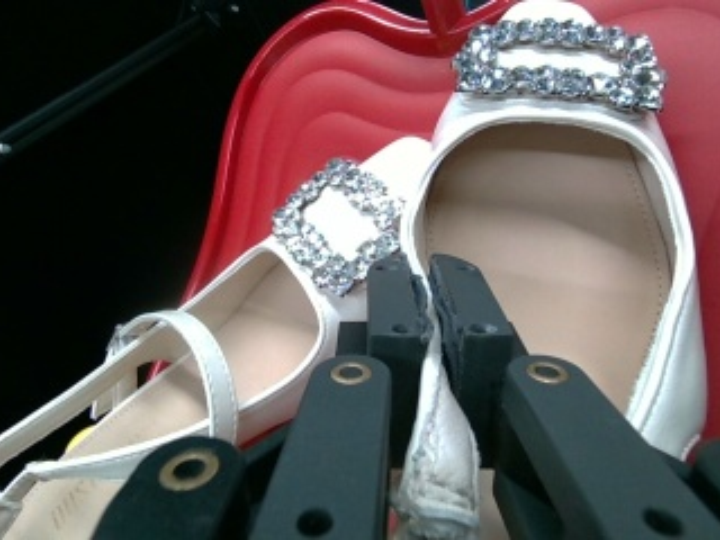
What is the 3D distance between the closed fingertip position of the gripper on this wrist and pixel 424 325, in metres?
0.024

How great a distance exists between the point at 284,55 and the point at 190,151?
0.953 metres

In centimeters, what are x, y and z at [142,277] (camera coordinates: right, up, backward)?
(-50.7, -1.8, -116.4)

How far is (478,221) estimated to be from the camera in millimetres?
161

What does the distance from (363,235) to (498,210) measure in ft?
0.152

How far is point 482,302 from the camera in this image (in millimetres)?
89

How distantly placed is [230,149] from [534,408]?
0.847 ft

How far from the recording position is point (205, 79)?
114.0 centimetres

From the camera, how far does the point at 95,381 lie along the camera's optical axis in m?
0.194

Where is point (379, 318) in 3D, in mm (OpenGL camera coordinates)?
(3, -8, -86)

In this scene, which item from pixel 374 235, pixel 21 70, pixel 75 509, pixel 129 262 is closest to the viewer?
pixel 374 235

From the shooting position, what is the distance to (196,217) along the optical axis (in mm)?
1213

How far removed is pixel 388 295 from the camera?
0.306ft

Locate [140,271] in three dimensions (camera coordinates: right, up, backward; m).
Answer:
(-0.510, -0.002, -1.157)

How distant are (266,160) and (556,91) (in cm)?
17.9

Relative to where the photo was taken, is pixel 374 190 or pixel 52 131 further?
pixel 52 131

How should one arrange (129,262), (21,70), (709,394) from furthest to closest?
1. (129,262)
2. (21,70)
3. (709,394)

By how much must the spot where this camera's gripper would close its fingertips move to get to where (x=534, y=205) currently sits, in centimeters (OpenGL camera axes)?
(4.3, 2.7, -4.3)

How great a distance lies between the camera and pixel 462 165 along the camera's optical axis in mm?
160

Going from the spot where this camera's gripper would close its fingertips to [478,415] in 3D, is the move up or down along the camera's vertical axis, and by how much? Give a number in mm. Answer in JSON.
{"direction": "down", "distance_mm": 18}

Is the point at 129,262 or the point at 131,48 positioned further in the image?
the point at 129,262

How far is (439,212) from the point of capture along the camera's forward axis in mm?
164

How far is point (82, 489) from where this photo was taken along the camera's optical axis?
19.5cm

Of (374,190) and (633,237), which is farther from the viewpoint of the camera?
(374,190)

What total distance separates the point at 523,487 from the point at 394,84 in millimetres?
204

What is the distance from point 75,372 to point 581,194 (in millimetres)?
1227

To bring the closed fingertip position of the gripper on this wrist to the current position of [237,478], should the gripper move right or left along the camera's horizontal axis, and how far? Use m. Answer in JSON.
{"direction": "left", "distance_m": 0.027}
